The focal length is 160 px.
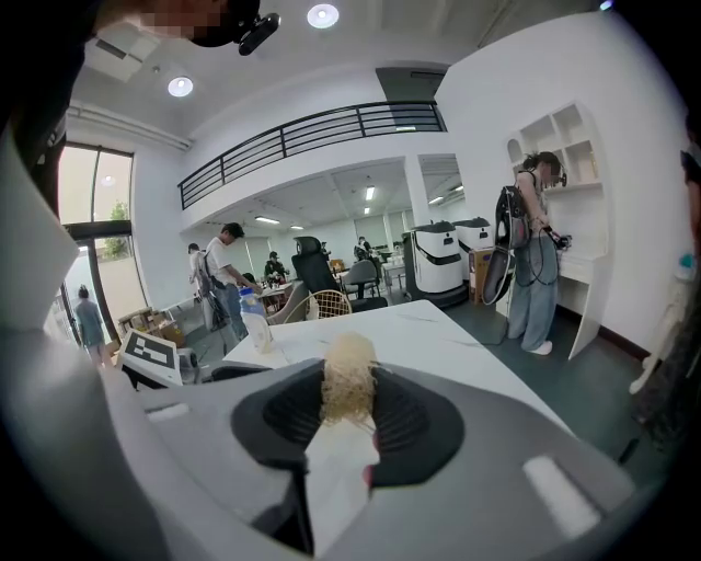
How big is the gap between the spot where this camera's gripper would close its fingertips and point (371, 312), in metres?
0.488

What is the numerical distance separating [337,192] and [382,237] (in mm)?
2327

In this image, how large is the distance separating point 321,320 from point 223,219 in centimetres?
498.3

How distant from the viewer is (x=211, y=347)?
6.391 ft

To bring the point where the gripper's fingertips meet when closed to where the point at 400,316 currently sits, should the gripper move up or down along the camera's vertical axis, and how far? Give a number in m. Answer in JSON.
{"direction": "down", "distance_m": 0.064}

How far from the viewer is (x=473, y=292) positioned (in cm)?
180.7

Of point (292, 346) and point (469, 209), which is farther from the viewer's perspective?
point (469, 209)

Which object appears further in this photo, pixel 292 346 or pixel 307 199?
pixel 307 199

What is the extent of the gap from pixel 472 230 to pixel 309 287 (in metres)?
2.142

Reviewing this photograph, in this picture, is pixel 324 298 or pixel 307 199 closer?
pixel 324 298

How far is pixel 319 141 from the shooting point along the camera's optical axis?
2.505 metres

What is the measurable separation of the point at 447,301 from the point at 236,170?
4392 mm

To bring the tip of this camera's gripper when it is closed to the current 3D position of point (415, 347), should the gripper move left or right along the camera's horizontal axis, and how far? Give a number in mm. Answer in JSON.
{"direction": "right", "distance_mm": 154}

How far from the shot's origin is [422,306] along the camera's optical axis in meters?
0.547

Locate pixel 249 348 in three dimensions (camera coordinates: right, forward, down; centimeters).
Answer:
(-33.1, 46.2, 22.4)

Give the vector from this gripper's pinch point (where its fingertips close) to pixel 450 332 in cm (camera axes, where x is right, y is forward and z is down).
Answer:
(25.5, 26.2, 7.9)

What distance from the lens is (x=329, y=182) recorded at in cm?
322.7

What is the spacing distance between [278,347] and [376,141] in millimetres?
3233

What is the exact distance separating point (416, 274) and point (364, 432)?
2082mm

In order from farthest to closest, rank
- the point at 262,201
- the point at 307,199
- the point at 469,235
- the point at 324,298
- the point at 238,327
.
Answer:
the point at 307,199 > the point at 262,201 > the point at 469,235 > the point at 238,327 > the point at 324,298

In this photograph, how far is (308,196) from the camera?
393.7 cm

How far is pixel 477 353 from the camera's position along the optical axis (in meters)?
0.277

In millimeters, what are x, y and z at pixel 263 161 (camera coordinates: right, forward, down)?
(-1708, 2576, -2290)

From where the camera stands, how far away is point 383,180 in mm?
3842

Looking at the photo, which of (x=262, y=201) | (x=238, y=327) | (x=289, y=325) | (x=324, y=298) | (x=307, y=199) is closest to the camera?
(x=289, y=325)

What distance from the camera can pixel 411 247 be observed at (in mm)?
2080

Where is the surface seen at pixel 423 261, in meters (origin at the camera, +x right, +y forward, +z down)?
(0.881, 1.936, -0.228)
